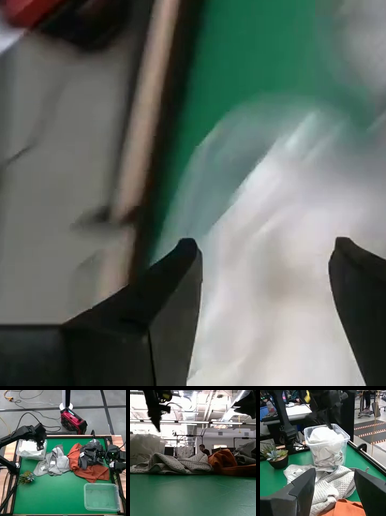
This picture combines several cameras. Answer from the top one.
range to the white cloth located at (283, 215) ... 12 inches
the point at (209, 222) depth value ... 13 inches
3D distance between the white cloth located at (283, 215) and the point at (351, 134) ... 3 inches
